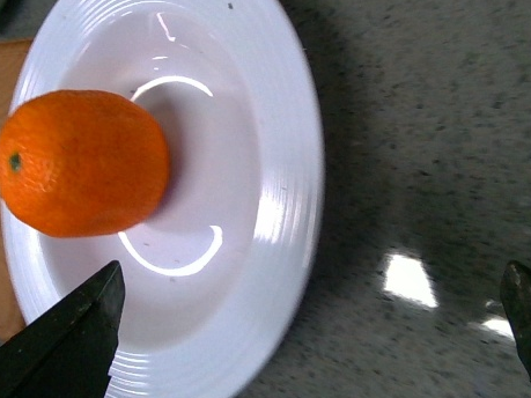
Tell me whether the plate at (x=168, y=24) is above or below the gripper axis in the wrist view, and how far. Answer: Up by 1.9 cm
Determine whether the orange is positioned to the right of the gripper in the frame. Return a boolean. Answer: False
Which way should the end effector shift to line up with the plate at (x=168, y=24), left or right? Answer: Left
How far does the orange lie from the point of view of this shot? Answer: 19.1 cm
